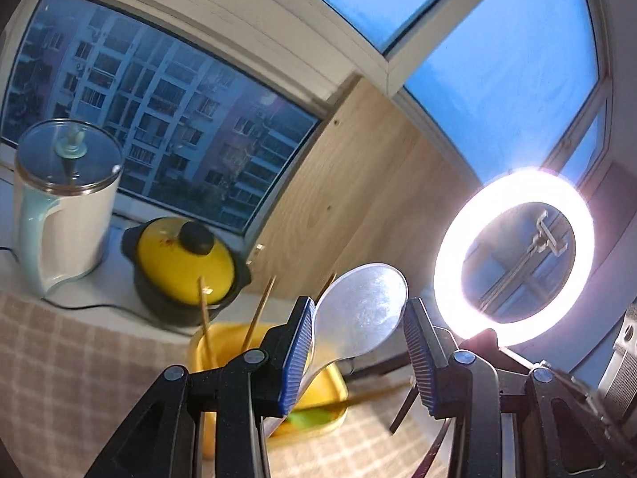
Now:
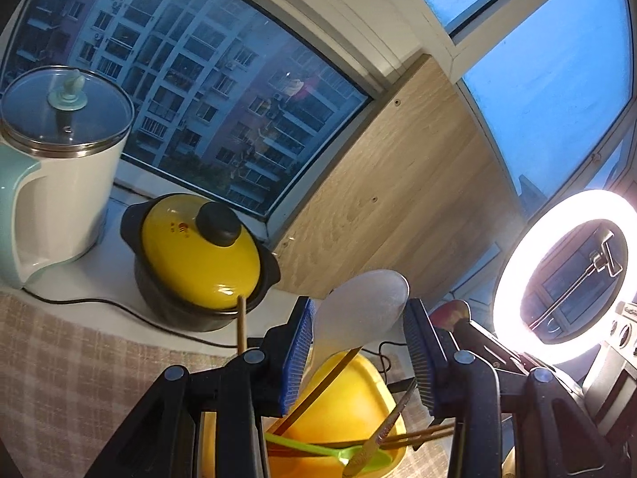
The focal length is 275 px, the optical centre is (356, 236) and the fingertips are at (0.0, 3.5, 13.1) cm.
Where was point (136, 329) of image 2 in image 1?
[137, 327]
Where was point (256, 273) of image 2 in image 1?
[230, 277]
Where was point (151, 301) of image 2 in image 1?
[148, 303]
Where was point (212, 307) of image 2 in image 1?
[198, 305]
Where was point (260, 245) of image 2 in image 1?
[236, 255]
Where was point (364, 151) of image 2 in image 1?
[314, 167]
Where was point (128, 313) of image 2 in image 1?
[131, 314]
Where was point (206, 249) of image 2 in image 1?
[189, 259]
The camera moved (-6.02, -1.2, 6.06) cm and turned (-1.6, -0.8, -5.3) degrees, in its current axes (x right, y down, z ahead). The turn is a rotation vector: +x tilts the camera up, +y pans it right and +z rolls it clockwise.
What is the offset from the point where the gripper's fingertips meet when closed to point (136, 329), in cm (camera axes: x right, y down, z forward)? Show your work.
In image 1: (137, 327)
Lens distortion: too large to triangulate
Estimated depth: about 20.1 cm
Right of the camera: about -22.5 cm
Down from the camera: about 9.5 cm
From the fingertips = (right, down, depth) - fingertips = (-22.5, 9.5, 20.1) - (0.0, 3.5, 13.1) = (-22.5, 6.0, 7.0) cm
Would the fingertips close on that exact spot? no
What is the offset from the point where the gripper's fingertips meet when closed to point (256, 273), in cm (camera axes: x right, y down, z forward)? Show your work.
In image 1: (230, 277)
Lens distortion: too large to triangulate
Estimated depth: about 29.9 cm
Right of the camera: about -11.5 cm
Down from the camera: about 4.3 cm
From the fingertips = (right, down, depth) - fingertips = (-11.5, 4.3, 29.9) - (0.0, 3.5, 13.1) = (-11.5, 0.8, 16.8) cm
Would the fingertips close on that exact spot? no
